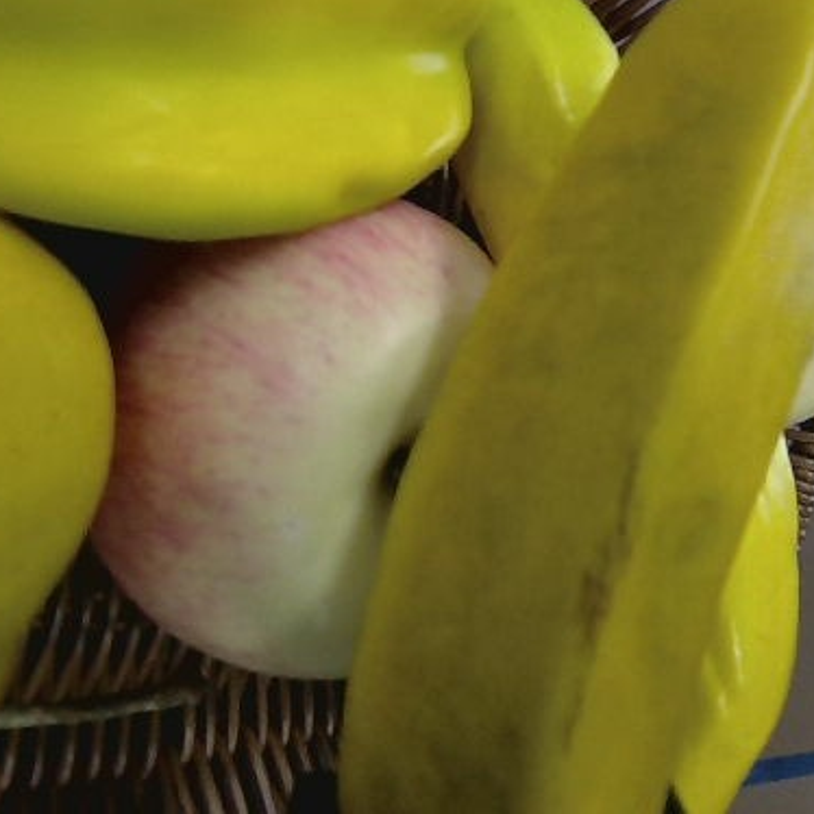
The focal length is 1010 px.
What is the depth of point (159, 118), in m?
0.128
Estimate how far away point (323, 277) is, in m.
0.143
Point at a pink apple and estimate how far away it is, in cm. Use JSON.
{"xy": [284, 362], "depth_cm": 13.8}
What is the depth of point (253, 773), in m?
0.213
